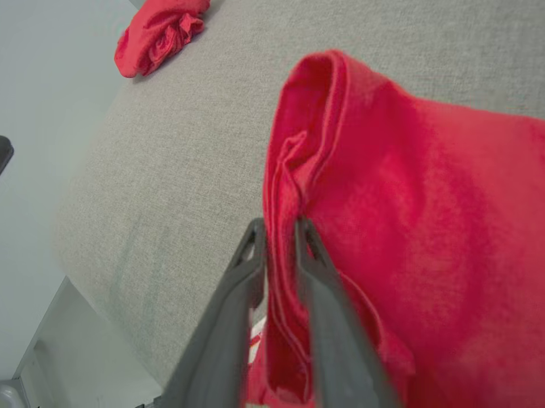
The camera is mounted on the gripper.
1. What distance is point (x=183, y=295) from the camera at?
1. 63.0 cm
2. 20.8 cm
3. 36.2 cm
2
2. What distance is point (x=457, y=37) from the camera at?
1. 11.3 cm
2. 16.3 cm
2
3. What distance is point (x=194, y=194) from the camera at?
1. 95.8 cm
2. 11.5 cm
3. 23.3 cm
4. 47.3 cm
3
